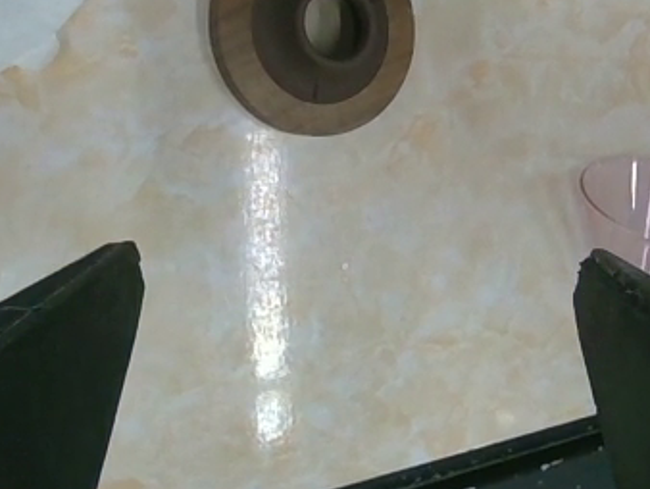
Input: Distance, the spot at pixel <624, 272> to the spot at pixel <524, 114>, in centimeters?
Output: 30.1 centimeters
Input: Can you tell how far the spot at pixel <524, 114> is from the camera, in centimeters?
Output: 41.1 centimeters
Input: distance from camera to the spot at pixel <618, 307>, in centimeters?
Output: 12.5 centimeters
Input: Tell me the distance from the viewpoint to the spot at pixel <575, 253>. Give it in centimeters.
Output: 44.3 centimeters
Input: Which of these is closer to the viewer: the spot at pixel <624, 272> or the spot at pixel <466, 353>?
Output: the spot at pixel <624, 272>
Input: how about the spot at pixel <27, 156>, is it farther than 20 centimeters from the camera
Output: yes
